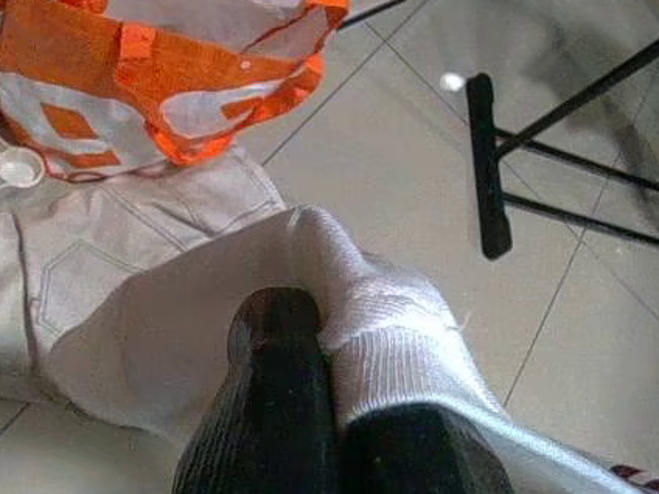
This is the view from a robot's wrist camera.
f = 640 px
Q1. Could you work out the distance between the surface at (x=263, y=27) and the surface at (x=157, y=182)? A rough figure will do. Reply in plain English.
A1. It's about 10 in.

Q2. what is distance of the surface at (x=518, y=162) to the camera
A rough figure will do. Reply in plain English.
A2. Somewhere near 51 in.

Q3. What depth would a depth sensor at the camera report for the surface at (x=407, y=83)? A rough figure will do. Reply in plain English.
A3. Maybe 48 in.

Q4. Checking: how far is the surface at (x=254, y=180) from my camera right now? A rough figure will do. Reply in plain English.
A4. I'd estimate 37 in.

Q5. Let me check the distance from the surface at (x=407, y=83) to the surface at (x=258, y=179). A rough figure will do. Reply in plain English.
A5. It comes to 17 in.

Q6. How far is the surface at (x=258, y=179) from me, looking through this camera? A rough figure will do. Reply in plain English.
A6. Somewhere near 37 in.

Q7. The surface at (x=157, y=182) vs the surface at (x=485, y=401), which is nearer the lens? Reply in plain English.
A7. The surface at (x=485, y=401), by the look of it.

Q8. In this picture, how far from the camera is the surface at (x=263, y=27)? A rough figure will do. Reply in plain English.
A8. Looks like 31 in.

